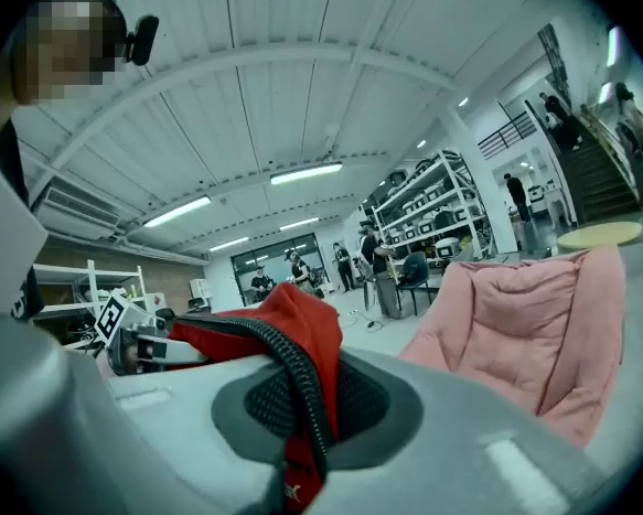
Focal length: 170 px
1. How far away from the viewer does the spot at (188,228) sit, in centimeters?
Around 338 cm.
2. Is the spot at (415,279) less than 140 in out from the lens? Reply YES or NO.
YES
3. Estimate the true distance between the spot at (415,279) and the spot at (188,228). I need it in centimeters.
488 cm or so.
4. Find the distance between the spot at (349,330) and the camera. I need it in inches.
I'd say 96 in.
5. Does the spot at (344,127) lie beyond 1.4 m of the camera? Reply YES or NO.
YES
